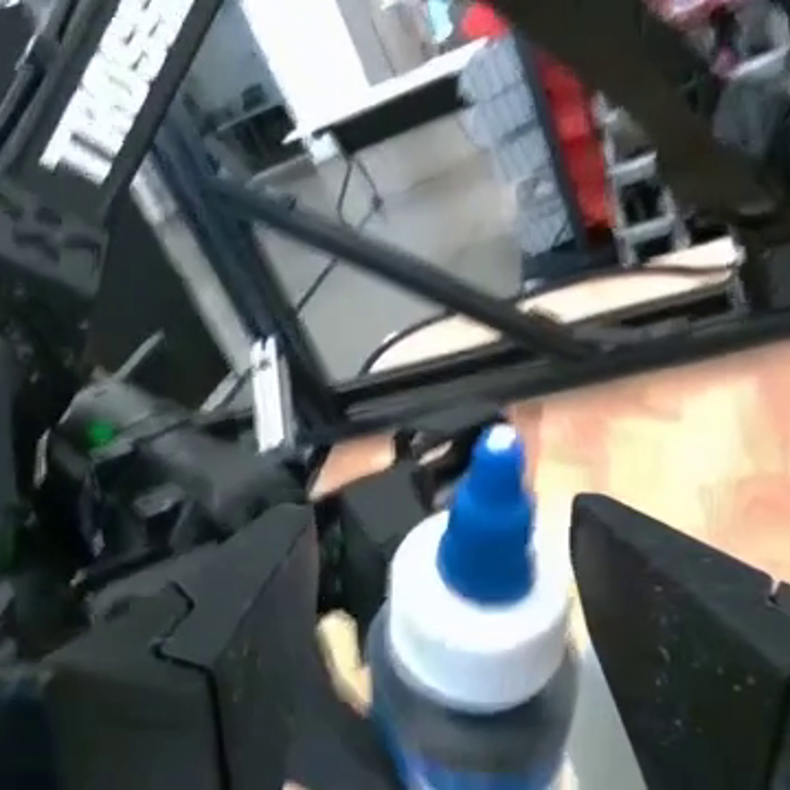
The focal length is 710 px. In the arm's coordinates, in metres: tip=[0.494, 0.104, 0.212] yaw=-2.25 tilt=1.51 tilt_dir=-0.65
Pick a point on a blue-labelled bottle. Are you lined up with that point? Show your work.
Blue-labelled bottle: at (470, 657)
Where the gripper would land, going straight down: (452, 530)
Offset right in the image ≈ -0.003 m
Offset up in the image ≈ -0.015 m
Image right, in the arm's axes = (cos(yaw), sin(yaw)) = (cos(-2.25), sin(-2.25)) = (-0.628, -0.778)
Image up, in the arm's axes = (-sin(yaw), cos(yaw)) = (0.778, -0.628)
Move = offset right × image right + offset up × image up = -0.003 × (-0.628, -0.778) + (-0.015) × (0.778, -0.628) = (-0.010, 0.012) m
New position = tip + move = (0.494, 0.104) + (-0.010, 0.012) = (0.484, 0.116) m
Distance to move = √((-0.010)² + 0.012²) = 0.016 m
Lined up (within 0.02 m)? 0.016 < 0.02, so yes
